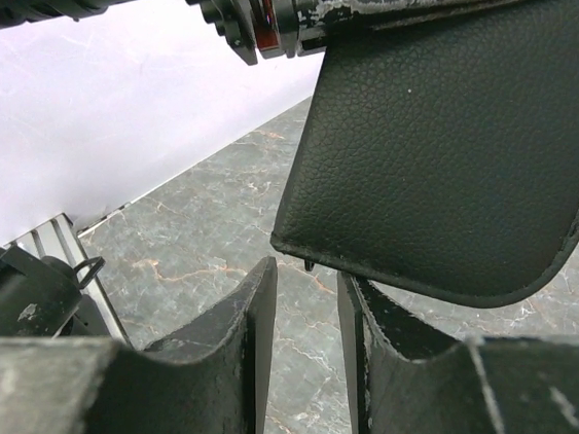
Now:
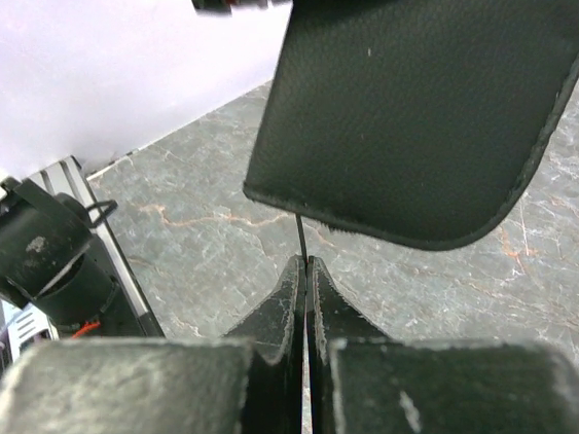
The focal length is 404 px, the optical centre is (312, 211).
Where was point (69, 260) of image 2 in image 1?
[60, 325]
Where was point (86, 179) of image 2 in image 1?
[78, 236]
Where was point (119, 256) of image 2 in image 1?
[112, 316]
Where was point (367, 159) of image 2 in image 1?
moved
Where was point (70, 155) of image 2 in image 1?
[61, 213]
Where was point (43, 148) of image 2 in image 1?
[33, 207]
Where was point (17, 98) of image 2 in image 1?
[7, 159]
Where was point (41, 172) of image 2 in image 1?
[32, 231]
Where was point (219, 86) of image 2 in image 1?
[210, 135]
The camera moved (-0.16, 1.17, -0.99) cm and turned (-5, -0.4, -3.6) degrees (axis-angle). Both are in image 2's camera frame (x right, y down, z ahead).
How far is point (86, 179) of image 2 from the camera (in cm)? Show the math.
Same point in image 1: (78, 236)
Lens distortion: small
Corrected for the turn = (78, 236) rotated by (5, 0.4, 3.6) degrees = (82, 186)
Shift in y = 186 - 179 = 7 px, too small to triangulate
Depth ≈ 57.7 cm
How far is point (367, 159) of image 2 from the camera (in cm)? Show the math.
Same point in image 1: it moved, so can't triangulate
Depth ≈ 12.6 cm
